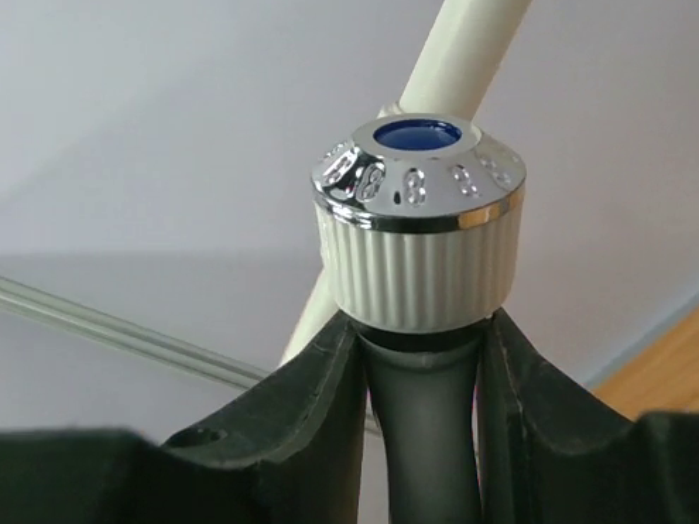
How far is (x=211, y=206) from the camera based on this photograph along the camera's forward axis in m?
0.722

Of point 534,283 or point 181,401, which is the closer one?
point 534,283

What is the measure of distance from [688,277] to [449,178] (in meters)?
0.620

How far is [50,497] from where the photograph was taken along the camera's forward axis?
3.4 cm

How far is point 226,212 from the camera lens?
0.722 meters

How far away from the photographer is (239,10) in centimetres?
53.1

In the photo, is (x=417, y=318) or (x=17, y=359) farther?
(x=17, y=359)

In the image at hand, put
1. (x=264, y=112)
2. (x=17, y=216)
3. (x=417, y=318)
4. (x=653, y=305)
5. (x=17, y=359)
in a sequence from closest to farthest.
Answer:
(x=417, y=318) → (x=264, y=112) → (x=653, y=305) → (x=17, y=216) → (x=17, y=359)

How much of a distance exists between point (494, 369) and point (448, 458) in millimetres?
27

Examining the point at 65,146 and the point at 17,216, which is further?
the point at 17,216

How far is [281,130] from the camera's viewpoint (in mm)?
616

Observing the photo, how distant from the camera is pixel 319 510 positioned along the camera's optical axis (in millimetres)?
74

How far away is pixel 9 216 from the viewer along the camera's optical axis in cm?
82.3

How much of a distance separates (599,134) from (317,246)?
0.347m

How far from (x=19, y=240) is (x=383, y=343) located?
34.00 inches

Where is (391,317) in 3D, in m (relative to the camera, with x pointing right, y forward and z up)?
(0.008, 0.110, -0.010)

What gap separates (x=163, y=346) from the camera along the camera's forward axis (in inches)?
36.95

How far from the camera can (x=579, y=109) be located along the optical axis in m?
0.514

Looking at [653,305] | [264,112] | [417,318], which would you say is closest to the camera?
[417,318]

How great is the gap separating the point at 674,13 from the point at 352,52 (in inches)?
10.49

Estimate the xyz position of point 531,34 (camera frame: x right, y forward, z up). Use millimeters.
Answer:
(150, 477, 187)

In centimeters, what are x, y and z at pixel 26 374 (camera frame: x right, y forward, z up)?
(-43.4, 88.2, -15.3)

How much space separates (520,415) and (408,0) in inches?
18.55
